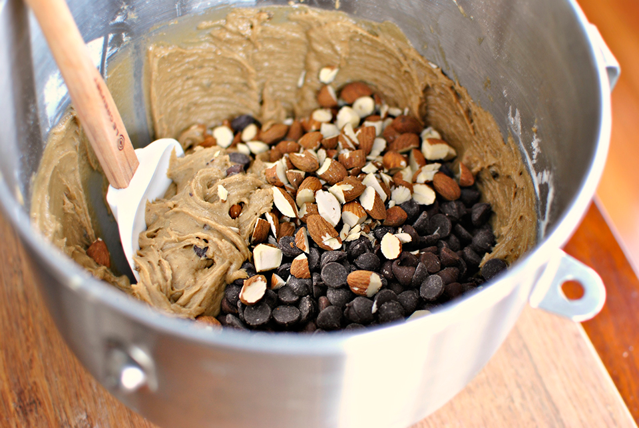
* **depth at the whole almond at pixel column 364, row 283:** 0.306 meters
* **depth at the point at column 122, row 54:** 0.332 meters
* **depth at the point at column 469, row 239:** 0.336 meters
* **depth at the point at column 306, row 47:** 0.370 meters
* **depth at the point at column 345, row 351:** 0.203 meters
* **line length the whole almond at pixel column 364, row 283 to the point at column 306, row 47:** 0.136 meters
